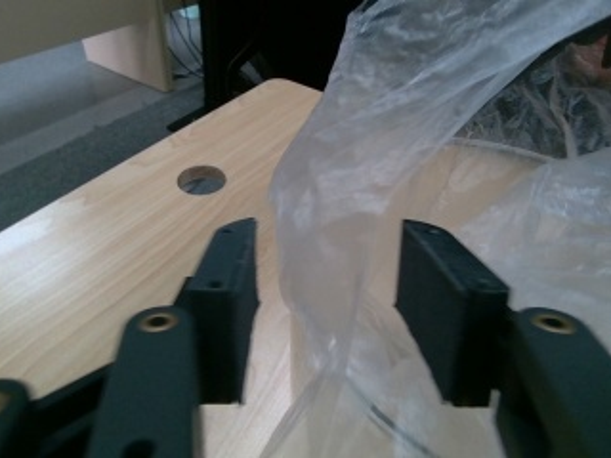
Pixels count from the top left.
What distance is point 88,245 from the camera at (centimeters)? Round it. 34
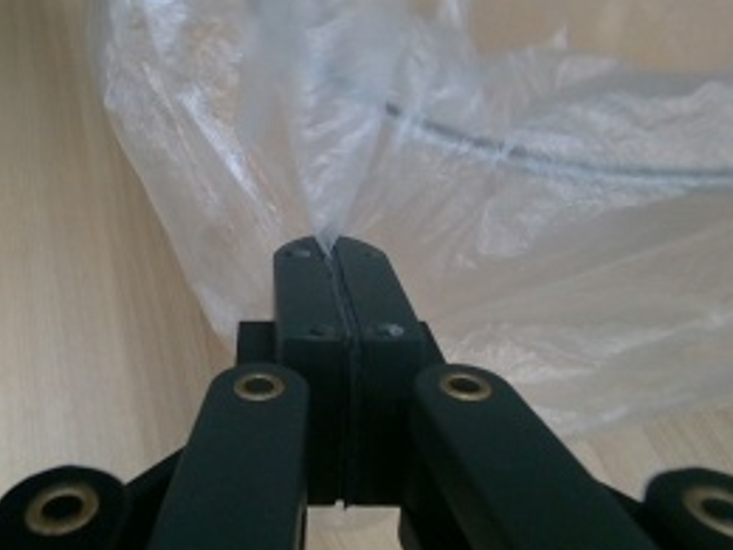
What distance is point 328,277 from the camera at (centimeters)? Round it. 10
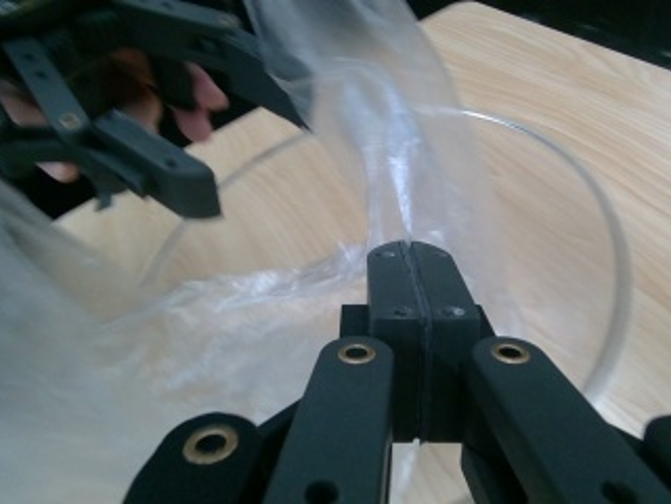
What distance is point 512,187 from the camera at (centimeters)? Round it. 36
